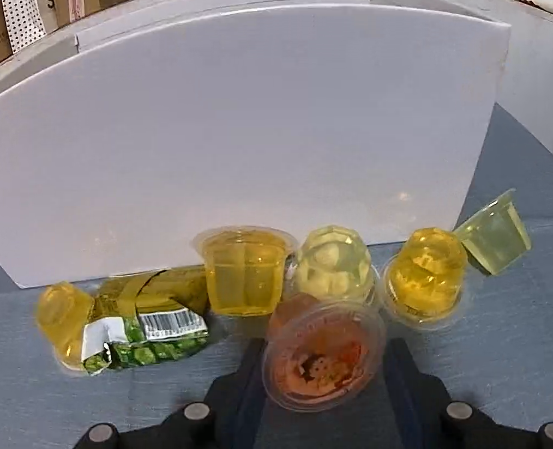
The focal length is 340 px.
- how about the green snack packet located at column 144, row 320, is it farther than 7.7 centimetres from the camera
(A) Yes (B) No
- (A)
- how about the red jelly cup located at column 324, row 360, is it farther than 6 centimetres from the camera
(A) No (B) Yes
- (B)
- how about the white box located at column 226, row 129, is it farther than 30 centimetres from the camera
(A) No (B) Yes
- (A)
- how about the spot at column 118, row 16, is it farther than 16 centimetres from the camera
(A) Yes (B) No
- (A)
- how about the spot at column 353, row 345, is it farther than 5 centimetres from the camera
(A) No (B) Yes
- (B)
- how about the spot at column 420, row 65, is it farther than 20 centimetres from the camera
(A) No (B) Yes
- (A)
